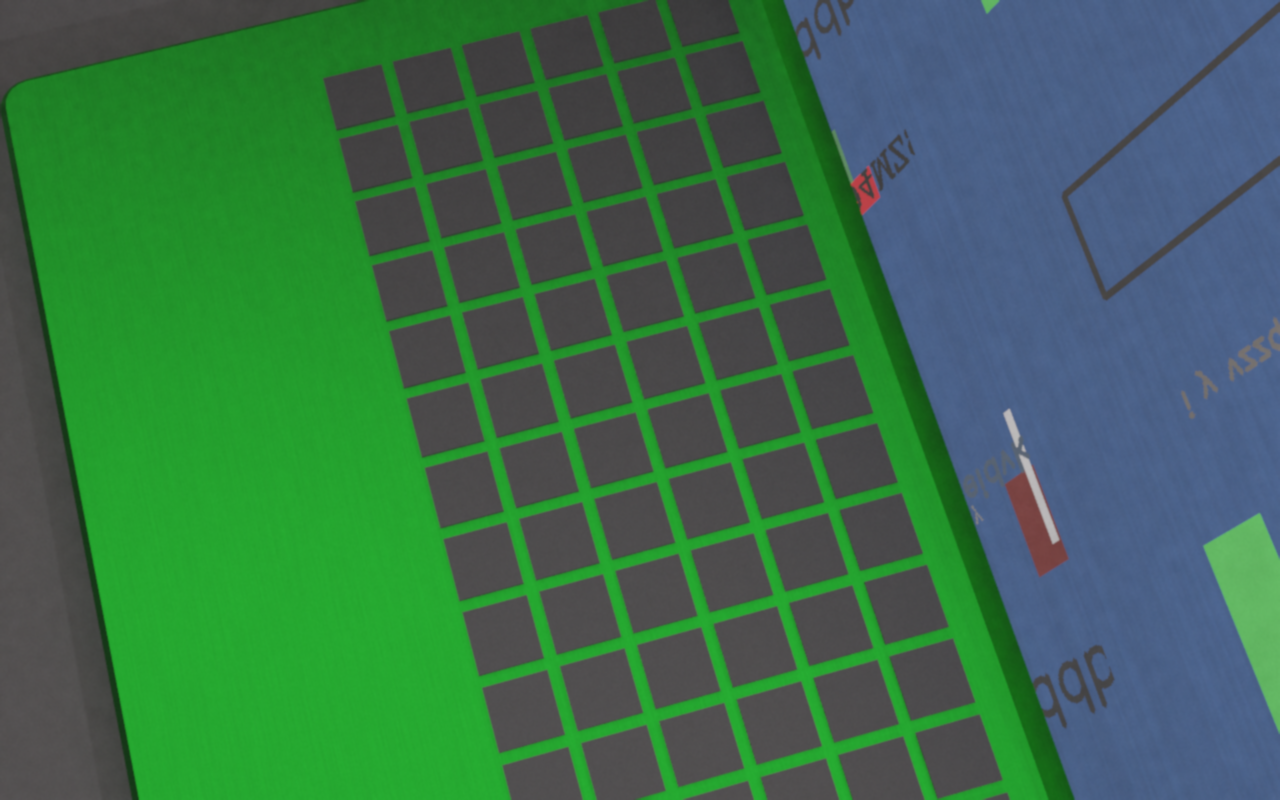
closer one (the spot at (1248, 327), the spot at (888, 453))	spot at (1248, 327)
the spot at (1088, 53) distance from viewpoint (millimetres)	424
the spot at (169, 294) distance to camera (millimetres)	498
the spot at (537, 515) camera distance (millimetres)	476
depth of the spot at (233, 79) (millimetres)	521
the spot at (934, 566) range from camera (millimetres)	474
